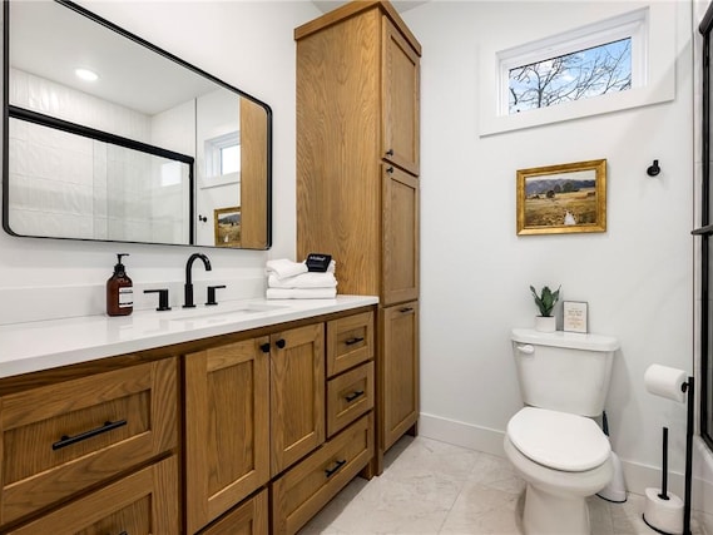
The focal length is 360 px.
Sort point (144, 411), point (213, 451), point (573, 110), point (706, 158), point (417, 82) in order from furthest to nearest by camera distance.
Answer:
point (417, 82) → point (573, 110) → point (706, 158) → point (213, 451) → point (144, 411)

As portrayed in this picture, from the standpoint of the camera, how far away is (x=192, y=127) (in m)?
1.57

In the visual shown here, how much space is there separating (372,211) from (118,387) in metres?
1.30

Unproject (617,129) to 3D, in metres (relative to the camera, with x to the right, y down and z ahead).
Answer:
(1.23, -0.65, 1.69)

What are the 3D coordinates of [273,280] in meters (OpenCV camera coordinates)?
(-0.39, 0.06, 1.72)

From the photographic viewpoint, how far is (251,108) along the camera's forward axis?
1831 millimetres

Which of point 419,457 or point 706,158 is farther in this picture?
point 419,457

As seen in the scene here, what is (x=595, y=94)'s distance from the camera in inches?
72.2

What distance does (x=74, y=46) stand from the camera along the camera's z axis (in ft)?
3.98

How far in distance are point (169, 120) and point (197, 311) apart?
2.55 feet

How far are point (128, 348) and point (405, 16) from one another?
2.43m

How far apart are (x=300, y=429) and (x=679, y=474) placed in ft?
5.55

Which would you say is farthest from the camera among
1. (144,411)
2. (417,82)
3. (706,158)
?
(417,82)

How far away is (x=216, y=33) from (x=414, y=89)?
43.2 inches

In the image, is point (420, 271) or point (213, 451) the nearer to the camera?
point (213, 451)

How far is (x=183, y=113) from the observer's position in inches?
60.4

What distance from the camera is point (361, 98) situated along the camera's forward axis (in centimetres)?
186

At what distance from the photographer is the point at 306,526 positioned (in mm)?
1485

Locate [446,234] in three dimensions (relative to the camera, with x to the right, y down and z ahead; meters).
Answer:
(0.53, -0.19, 2.13)

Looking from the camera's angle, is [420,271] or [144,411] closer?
[144,411]

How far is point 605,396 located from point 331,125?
189cm

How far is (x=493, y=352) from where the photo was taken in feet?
6.54

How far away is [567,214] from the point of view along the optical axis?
71.0 inches
